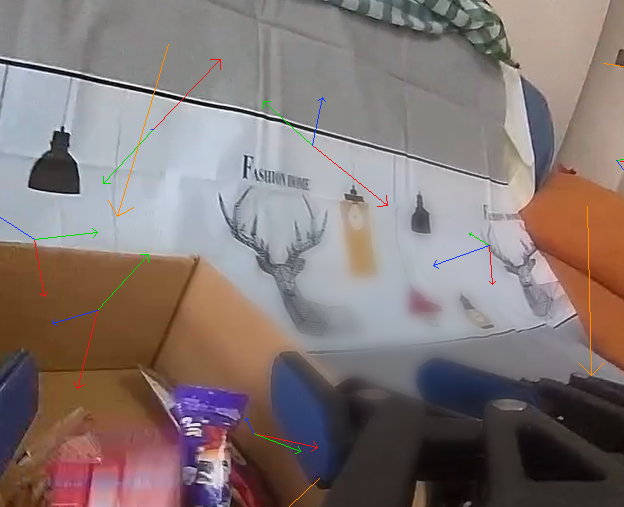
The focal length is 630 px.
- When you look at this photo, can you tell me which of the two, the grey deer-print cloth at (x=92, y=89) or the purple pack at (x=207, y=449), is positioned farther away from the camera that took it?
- The grey deer-print cloth
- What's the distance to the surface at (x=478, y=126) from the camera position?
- Around 121.6 cm
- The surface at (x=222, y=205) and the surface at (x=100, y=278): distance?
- Around 33.5 cm
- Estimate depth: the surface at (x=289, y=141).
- Around 81.9 cm
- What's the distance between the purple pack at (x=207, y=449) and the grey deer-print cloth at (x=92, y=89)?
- Around 43.3 cm
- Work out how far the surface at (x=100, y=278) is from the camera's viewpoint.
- Around 41.0 cm
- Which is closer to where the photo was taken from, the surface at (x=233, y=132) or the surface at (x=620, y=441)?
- The surface at (x=620, y=441)
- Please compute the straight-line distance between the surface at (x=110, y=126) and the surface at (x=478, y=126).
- Around 81.4 cm
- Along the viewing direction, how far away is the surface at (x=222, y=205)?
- Around 73.5 cm
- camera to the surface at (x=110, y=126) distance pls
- Around 63.1 cm
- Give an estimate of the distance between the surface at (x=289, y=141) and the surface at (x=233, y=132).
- Around 9.6 cm
